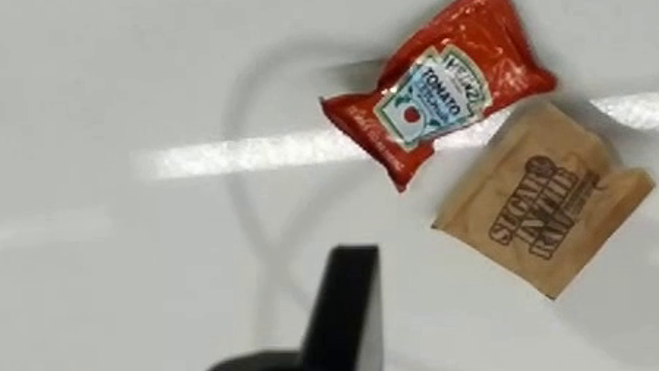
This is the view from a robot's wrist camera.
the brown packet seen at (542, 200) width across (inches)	1.9
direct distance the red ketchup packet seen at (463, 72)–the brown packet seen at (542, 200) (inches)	1.9
